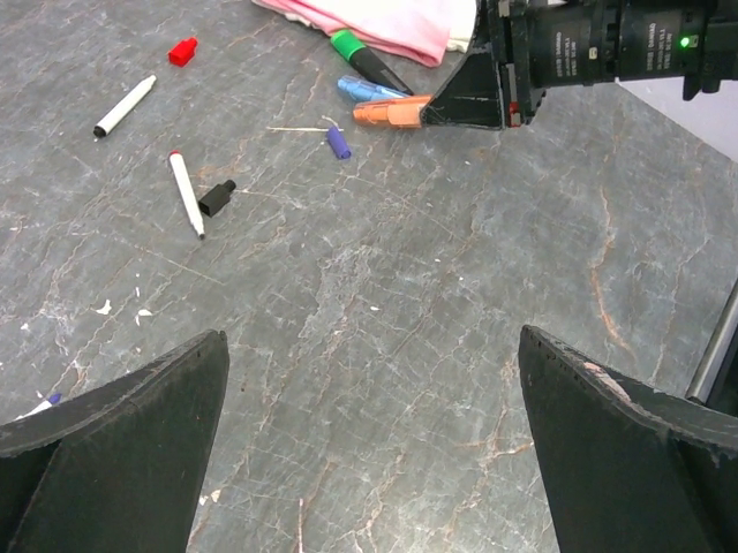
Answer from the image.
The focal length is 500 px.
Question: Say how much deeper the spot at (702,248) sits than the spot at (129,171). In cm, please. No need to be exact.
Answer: 9

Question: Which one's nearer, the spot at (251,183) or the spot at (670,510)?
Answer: spot at (670,510)

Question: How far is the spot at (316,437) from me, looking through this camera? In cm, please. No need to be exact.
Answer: 32

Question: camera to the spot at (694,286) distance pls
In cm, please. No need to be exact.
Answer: 45

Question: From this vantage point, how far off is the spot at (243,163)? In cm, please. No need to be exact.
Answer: 42

